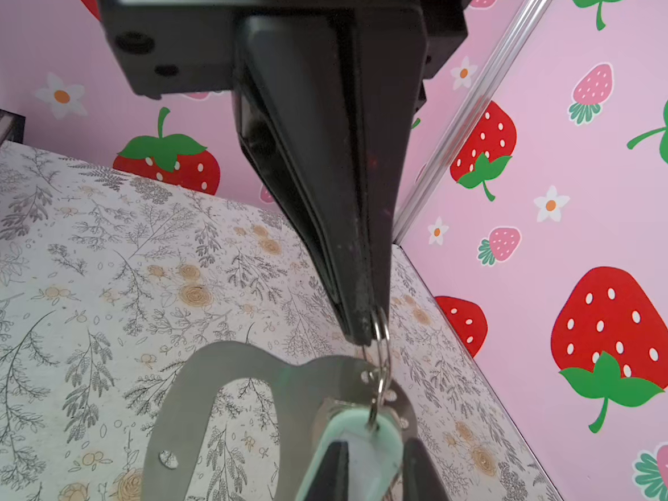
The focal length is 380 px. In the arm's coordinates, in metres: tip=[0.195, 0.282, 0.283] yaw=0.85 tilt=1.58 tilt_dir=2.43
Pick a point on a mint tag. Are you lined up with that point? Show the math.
Mint tag: pixel (370, 471)
Going straight down, the gripper lands at: (367, 468)
Offset right in the image ≈ 0.003 m
Offset up in the image ≈ 0.001 m
Image right, in the arm's axes = (cos(yaw), sin(yaw)) = (cos(0.85), sin(0.85)) = (0.660, 0.751)
Image up, in the arm's axes = (-sin(yaw), cos(yaw)) = (-0.751, 0.660)
Move = offset right * image right + offset up * image up = 0.003 * (0.660, 0.751) + 0.001 * (-0.751, 0.660) = (0.001, 0.003) m
Target = tip + move = (0.195, 0.282) + (0.001, 0.003) = (0.196, 0.285) m
Distance to move = sqrt(0.001^2 + 0.003^2) = 0.003 m
Lined up (within 0.02 m)? 0.003 < 0.02, so yes
